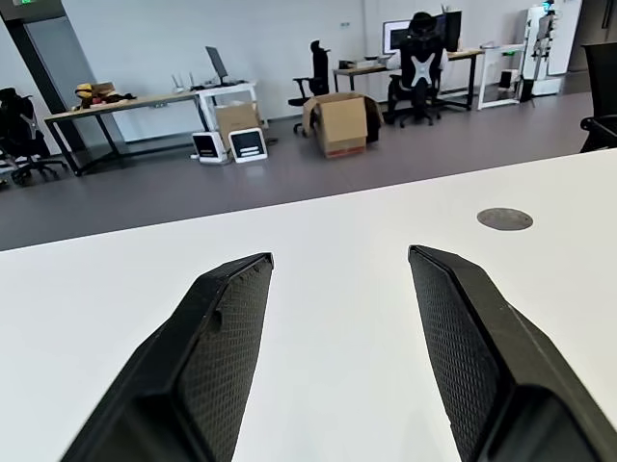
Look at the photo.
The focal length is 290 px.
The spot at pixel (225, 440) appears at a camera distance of 2.6 inches.
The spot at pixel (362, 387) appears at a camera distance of 8.5 inches.
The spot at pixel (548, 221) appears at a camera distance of 14.5 inches.
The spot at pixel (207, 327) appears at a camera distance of 2.4 inches.
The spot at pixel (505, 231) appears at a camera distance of 14.2 inches.
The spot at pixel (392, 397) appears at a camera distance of 8.1 inches.
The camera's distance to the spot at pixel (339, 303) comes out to 11.2 inches.
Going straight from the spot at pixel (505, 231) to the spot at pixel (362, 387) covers 10.8 inches.
